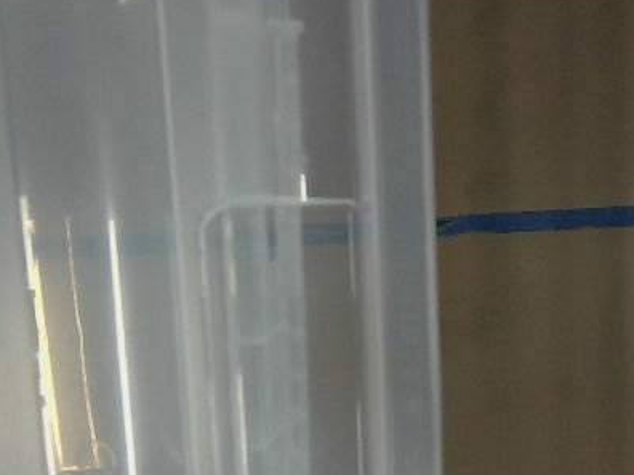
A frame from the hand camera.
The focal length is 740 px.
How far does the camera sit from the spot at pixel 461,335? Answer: approximately 36.0 cm
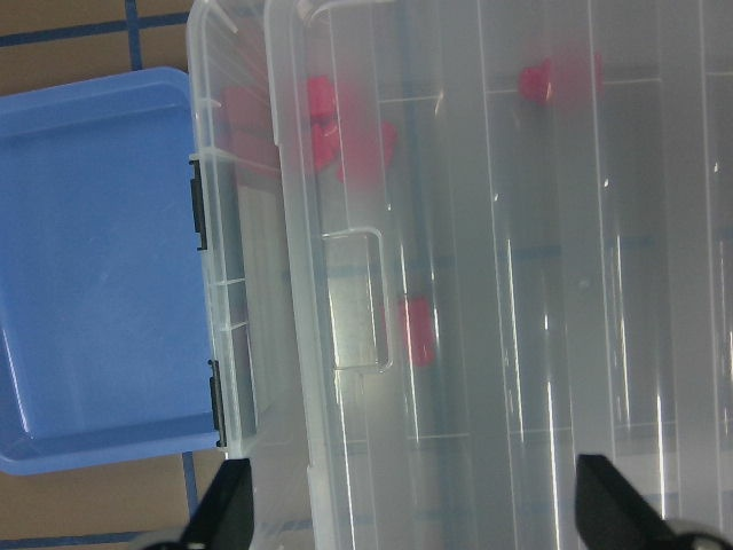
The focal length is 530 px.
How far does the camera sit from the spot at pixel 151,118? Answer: approximately 47.2 cm
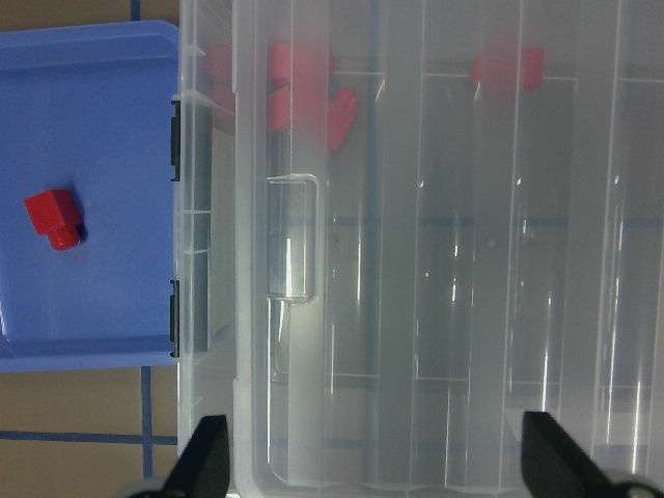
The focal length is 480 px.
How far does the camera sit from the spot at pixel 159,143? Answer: approximately 48.2 cm
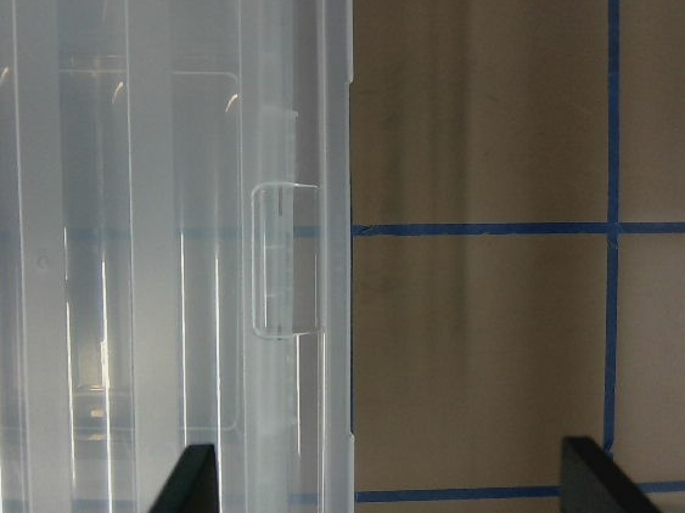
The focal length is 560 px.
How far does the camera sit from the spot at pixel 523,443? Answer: approximately 51.1 cm
